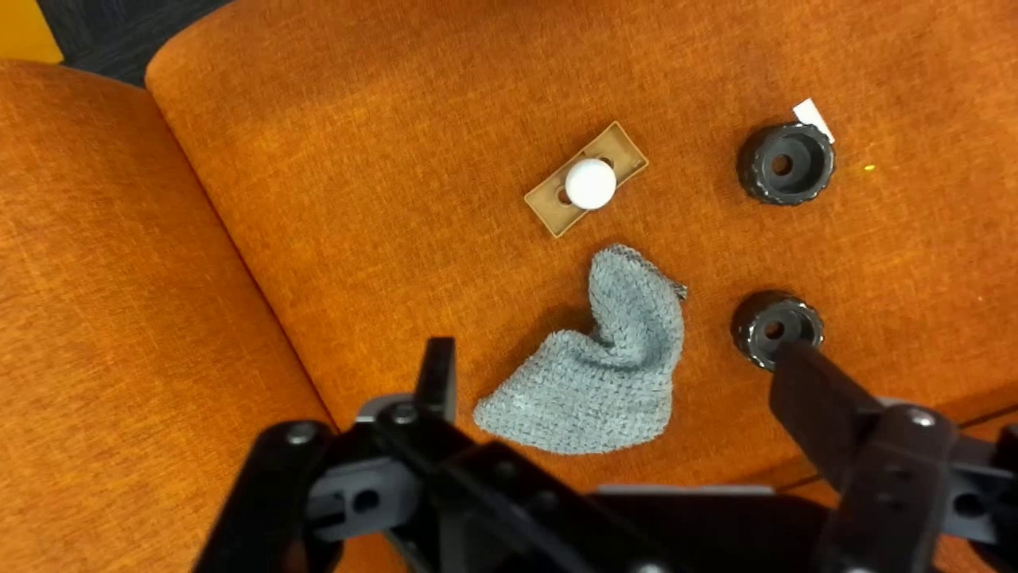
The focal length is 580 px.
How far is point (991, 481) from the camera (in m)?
0.11
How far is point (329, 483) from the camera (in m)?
0.11
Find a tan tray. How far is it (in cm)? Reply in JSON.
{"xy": [613, 148], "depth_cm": 44.9}
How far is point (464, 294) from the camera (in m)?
0.47
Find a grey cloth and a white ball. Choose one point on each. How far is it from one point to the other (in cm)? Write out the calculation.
Grey cloth: at (581, 403), depth ~ 42.4 cm
White ball: at (592, 180), depth ~ 41.9 cm
Offset in the image plane ~ 16.1 cm
Depth offset = 42.4 - 41.9 = 0.5 cm
Distance = sqrt(offset in the image plane**2 + depth offset**2) = sqrt(16.1**2 + 0.5**2) = 16.1 cm
